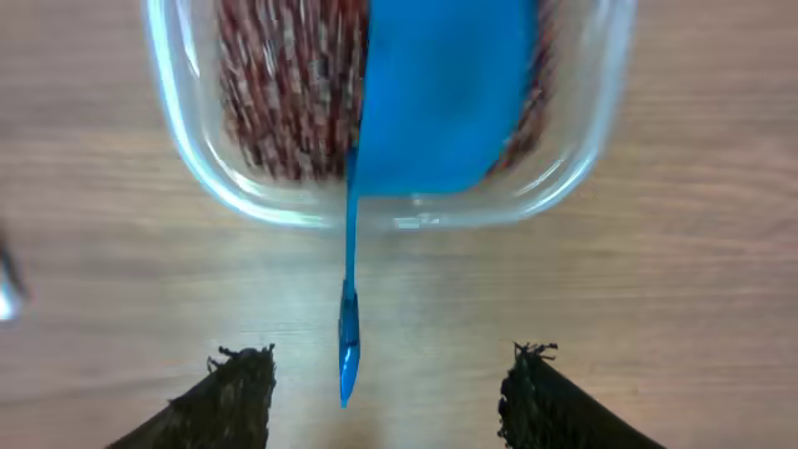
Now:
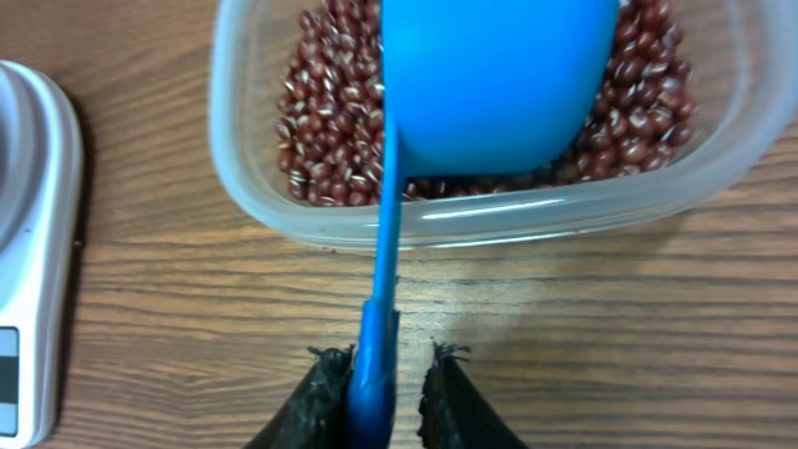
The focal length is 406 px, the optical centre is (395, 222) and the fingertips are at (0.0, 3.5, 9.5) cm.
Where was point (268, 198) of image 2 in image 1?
[232, 184]
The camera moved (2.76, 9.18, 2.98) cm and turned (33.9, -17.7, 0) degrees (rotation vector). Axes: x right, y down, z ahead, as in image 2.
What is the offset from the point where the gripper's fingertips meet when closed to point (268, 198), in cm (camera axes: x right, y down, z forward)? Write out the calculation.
In image 1: (232, 184)
Lens distortion: small
With the camera's turn undone = (232, 184) rotated by (-33.9, 17.7, 0) degrees = (357, 438)
Shift in y = 438 - 198 = 240 px
Pixels from centre = 438 - 222 = 216 px
Depth = (focal length × move down - pixels from centre × move ahead) / shift = (406 × 9.18 - 216 × 2.98) / 240 = (3727.08 - 643.68) / 240 = 3083.4 / 240 = 12.8 cm
Right of the camera = (x - centre x) × depth / focal length = (268 - 395) × 12.8 / 406 = -4.0 cm
Down from the camera = (y - centre y) × depth / focal length = (198 - 222) × 12.8 / 406 = -0.8 cm
Offset = (right, down, depth) - fingertips = (-4.0, -0.8, 12.8) - (0.0, 3.5, 9.5) = (-4.0, -4.3, 3.3) cm
Would the fingertips close on that exact spot? no
